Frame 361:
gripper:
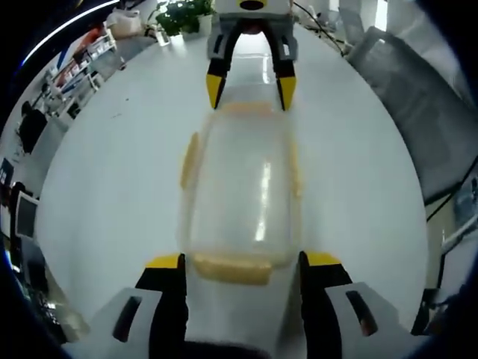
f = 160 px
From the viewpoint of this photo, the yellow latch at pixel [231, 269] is 12.1cm away.
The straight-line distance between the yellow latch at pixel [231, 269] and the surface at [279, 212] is 6.6cm.
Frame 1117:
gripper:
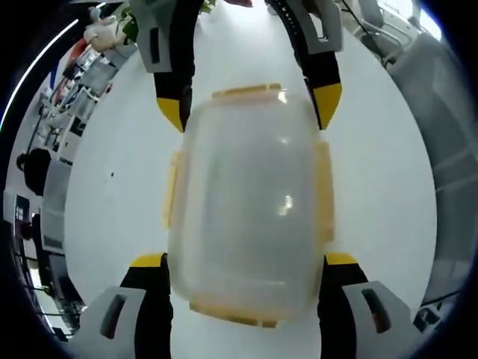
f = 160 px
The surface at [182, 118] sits 12.0cm from the camera.
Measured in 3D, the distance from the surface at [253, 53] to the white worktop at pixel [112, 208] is 42.1cm.
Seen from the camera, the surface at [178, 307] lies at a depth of 15.2cm.
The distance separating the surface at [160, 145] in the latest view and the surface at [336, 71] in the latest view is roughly 25.0cm.
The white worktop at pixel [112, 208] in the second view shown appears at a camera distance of 23.2cm.
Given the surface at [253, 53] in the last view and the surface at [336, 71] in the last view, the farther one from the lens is the surface at [253, 53] in the last view.
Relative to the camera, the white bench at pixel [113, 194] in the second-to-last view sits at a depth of 16.8cm.
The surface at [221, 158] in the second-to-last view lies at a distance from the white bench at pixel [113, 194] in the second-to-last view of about 16.5cm.
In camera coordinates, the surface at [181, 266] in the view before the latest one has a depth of 8.7cm.
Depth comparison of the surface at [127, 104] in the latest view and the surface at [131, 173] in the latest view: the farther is the surface at [127, 104] in the latest view.
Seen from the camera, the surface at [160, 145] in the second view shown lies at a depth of 22.9cm.
